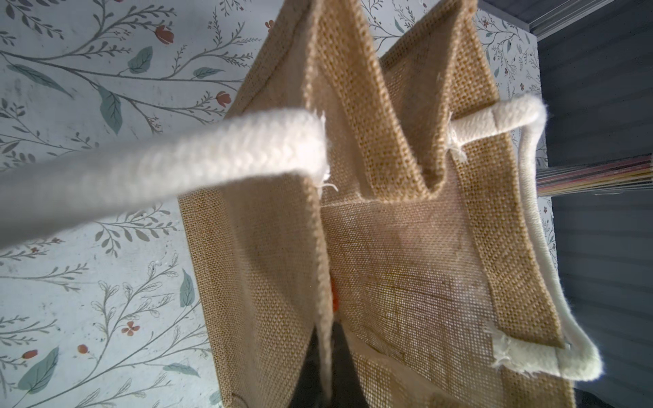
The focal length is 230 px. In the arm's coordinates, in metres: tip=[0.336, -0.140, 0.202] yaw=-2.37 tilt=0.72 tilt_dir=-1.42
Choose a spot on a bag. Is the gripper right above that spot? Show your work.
Bag: at (422, 235)
Spot straight below the gripper: (252, 266)
Error right in the image ≈ 0.092 m
Error up in the image ≈ 0.035 m
Image right, in the arm's axes = (cos(yaw), sin(yaw)) = (cos(-2.37), sin(-2.37)) = (-0.717, -0.697)
Image up, in the arm's axes = (-sin(yaw), cos(yaw)) = (0.697, -0.717)
Move = error right · image right + error up · image up = 0.092 · (-0.717, -0.697) + 0.035 · (0.697, -0.717) = (-0.042, -0.089) m
Target = tip + move = (0.336, -0.140) + (-0.042, -0.089) = (0.294, -0.229) m
Distance to move = √((-0.042)² + (-0.089)²) = 0.098 m
Lined up (within 0.02 m)? 0.098 ≥ 0.02, so no
